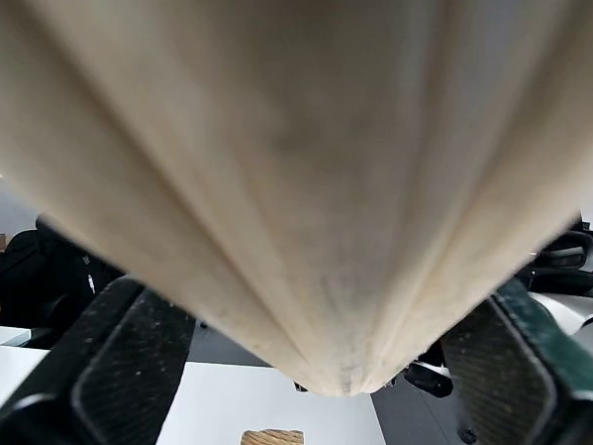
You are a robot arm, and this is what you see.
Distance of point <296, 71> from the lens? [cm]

6.3 cm

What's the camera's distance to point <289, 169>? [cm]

6.1 cm

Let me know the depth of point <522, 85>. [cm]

6.0 cm

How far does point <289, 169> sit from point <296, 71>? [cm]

2.0 cm

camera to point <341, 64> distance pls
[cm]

6.0 cm

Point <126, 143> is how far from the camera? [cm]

7.5 cm

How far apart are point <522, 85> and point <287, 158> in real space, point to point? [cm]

4.8 cm

